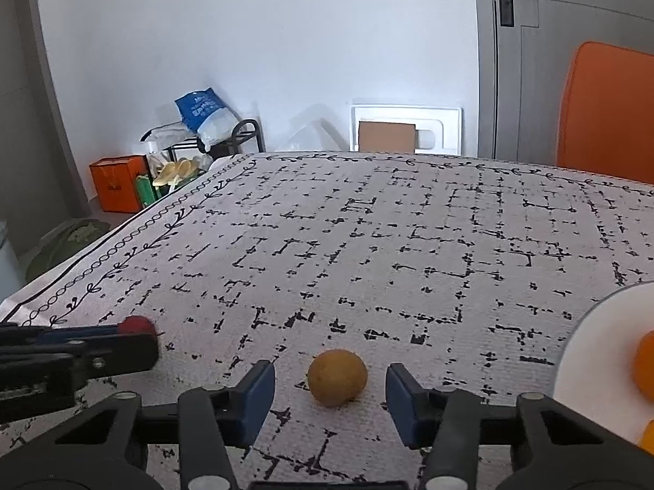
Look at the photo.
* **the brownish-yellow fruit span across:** 2.8 centimeters
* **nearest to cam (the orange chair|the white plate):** the white plate
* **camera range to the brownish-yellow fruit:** 17.3 centimeters
